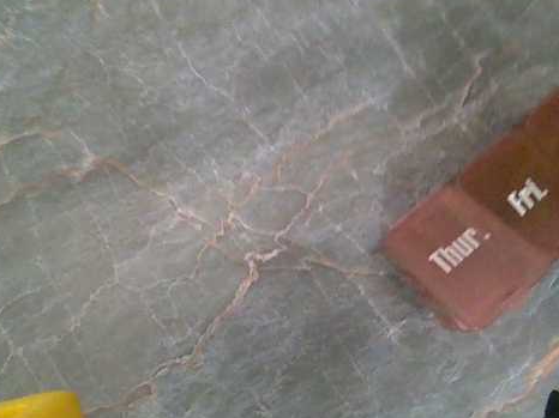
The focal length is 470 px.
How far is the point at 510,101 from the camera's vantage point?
0.540 ft

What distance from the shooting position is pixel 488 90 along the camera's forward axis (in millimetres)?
165

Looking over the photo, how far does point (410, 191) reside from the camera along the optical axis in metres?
0.162

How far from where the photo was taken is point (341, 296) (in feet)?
0.519

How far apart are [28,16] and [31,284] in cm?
9.4

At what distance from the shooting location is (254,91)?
16.8 centimetres

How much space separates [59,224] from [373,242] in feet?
0.353

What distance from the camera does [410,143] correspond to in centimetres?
16.4

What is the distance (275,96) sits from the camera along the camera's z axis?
168mm

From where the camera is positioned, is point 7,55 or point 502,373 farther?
point 7,55

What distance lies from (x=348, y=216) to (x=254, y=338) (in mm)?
52

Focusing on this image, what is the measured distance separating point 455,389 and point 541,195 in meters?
0.070

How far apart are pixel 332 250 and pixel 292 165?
33mm

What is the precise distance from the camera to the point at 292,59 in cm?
16.9

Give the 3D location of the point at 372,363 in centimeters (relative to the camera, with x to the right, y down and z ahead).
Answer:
(3.1, 5.2, 15.5)

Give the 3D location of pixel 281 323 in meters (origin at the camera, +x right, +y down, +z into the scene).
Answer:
(0.001, 0.039, 0.158)

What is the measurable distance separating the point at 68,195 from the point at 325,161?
0.089 meters

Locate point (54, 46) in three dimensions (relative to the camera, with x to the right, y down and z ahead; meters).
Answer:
(-0.079, -0.057, 0.173)

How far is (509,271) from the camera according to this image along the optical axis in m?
0.135
